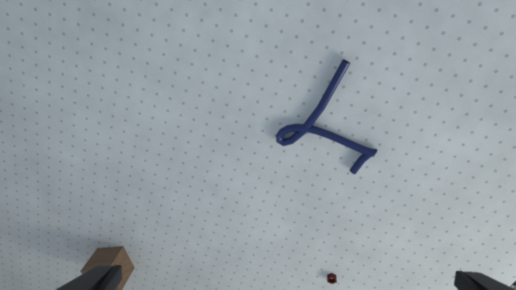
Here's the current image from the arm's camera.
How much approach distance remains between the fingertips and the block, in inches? 9.6 inches
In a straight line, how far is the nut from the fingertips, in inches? 11.2 inches
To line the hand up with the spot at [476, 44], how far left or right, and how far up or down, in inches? 5.5 inches right / 3.0 inches up
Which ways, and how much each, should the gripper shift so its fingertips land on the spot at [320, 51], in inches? 1.4 inches right / 2.9 inches up / 6.7 inches forward
